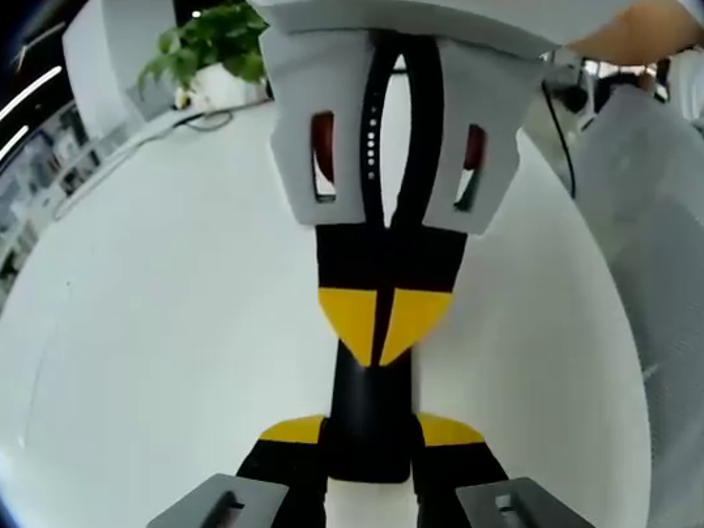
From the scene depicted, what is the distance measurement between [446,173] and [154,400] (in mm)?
207

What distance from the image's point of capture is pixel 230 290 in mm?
185

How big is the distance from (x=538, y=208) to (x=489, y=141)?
0.629ft

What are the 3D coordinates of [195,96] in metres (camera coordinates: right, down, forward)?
(-0.419, -0.441, 0.545)

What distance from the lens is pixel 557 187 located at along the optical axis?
0.751 feet

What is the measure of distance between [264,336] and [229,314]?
34 mm

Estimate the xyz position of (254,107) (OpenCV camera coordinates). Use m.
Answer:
(-0.216, -0.336, 0.505)

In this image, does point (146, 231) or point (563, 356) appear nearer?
point (563, 356)

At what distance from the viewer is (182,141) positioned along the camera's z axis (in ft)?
1.479

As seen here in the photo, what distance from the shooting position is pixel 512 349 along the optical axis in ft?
0.444

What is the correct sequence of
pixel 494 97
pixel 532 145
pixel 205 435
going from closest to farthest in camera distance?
pixel 494 97, pixel 205 435, pixel 532 145

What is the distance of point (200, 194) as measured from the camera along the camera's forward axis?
0.284 metres

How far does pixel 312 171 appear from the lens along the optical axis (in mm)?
76

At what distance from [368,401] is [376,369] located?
1.7 cm

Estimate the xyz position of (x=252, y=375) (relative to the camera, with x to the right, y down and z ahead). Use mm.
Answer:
(-58, 63, 144)

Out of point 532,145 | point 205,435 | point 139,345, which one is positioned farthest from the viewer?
point 532,145

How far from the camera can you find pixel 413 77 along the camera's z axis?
0.228 ft

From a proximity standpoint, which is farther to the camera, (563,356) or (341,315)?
(563,356)

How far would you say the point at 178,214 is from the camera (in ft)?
0.862

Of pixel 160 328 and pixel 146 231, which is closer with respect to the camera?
pixel 160 328

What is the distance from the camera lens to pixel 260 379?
142 millimetres

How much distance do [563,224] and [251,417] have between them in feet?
0.920

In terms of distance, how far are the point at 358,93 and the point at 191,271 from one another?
201mm
